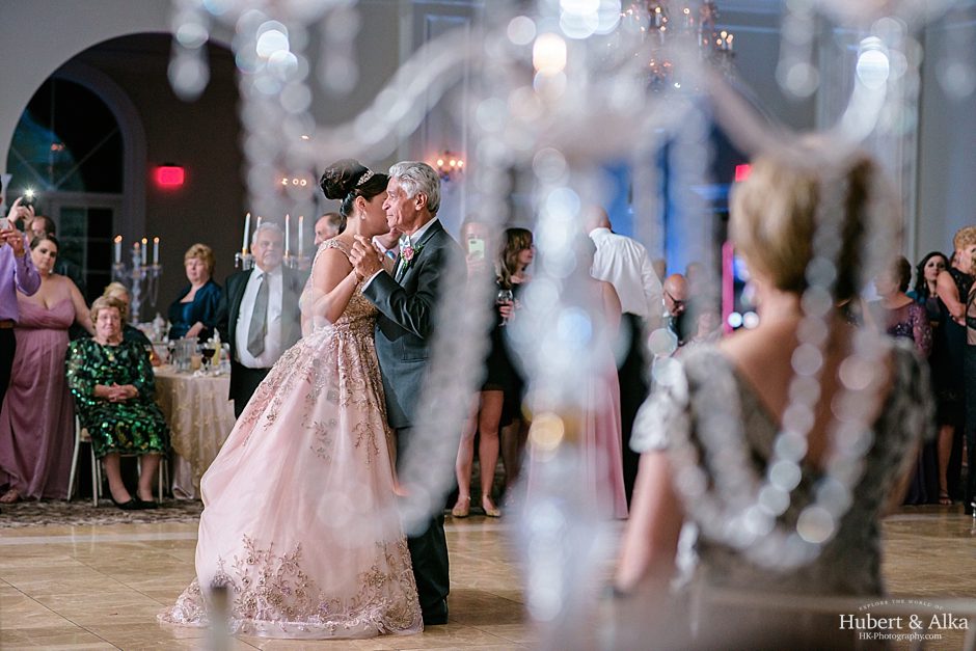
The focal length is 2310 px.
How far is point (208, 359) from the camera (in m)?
13.857
